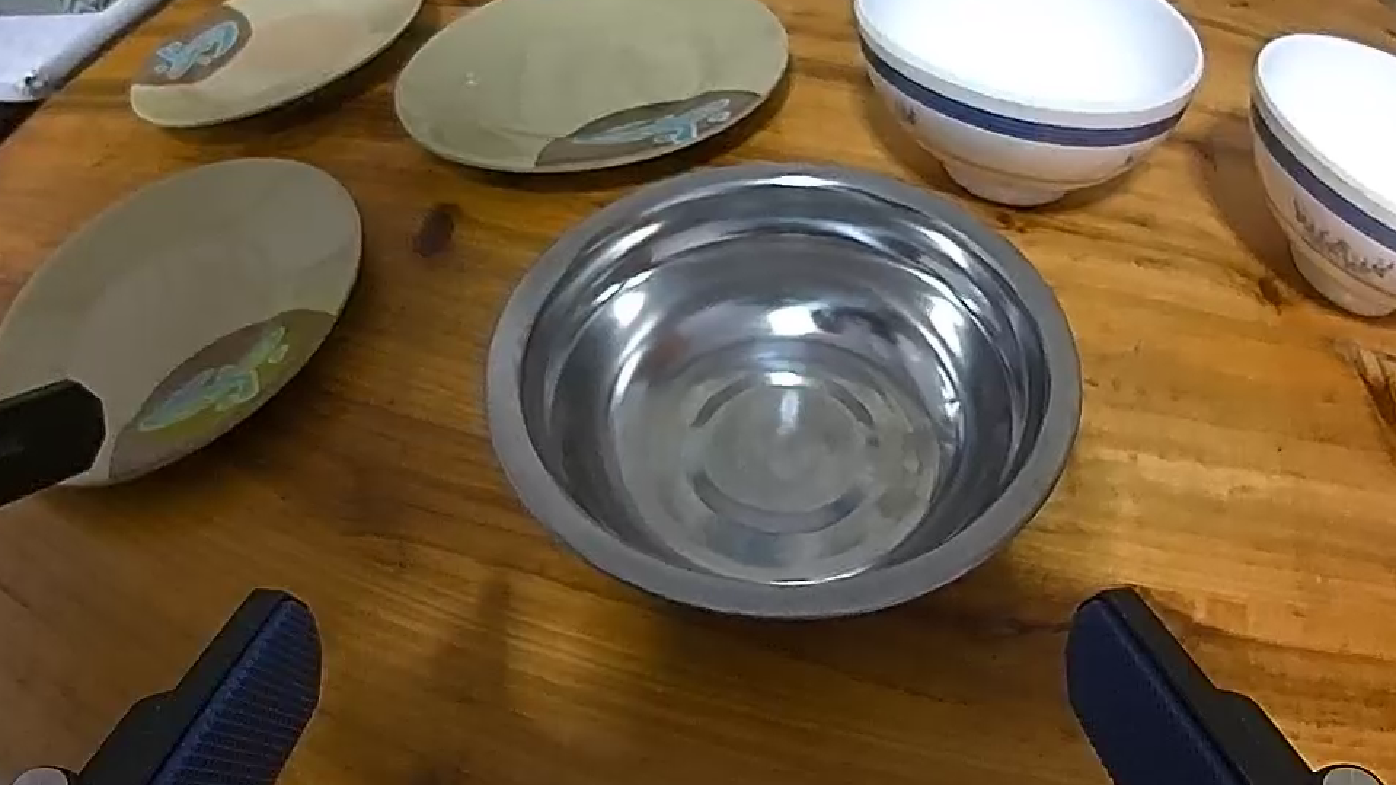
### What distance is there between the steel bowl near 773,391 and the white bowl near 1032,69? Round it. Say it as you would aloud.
fifteen centimetres

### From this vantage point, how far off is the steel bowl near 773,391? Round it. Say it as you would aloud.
twenty-three centimetres

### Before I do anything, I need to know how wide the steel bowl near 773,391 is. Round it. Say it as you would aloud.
thirteen centimetres

